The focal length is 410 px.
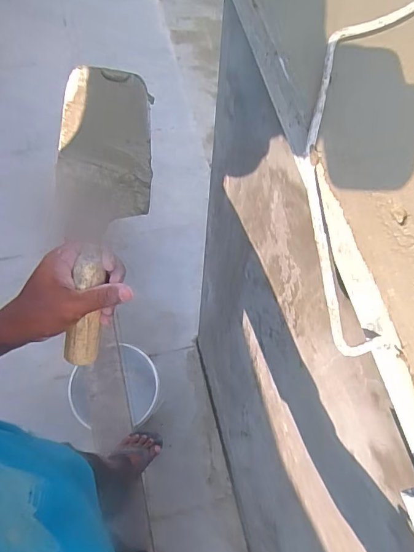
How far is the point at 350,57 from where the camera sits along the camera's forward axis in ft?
0.869

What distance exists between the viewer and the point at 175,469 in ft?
4.865

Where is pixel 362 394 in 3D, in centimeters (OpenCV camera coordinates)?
(10.9, 8.3, 28.7)

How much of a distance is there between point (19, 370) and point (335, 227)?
5.016ft

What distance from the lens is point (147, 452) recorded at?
114.3cm

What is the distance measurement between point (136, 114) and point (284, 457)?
1.575 ft

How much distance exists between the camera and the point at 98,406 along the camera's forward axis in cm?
124.1

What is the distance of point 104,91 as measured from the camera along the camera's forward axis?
1.185 ft

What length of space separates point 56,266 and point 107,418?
37.85 inches

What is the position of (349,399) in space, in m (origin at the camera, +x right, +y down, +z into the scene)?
(0.108, 0.094, 0.310)

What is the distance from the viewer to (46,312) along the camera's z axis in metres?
0.372

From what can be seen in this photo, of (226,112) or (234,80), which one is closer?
(234,80)

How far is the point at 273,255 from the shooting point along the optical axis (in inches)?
16.55

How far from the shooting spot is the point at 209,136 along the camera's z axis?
6.330ft

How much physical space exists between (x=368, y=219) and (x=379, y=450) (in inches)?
6.50

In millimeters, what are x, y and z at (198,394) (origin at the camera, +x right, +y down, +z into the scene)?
(-32, 457, 1575)

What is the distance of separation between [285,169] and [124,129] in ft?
0.498

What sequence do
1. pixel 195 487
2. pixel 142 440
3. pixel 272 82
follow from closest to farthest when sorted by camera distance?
pixel 272 82 → pixel 142 440 → pixel 195 487

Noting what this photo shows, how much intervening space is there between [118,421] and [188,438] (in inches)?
16.19

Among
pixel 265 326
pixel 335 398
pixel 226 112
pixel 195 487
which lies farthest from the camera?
pixel 195 487

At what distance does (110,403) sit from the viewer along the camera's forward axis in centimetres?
122.6

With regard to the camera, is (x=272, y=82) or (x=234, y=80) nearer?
(x=272, y=82)

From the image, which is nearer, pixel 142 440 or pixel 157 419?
pixel 142 440
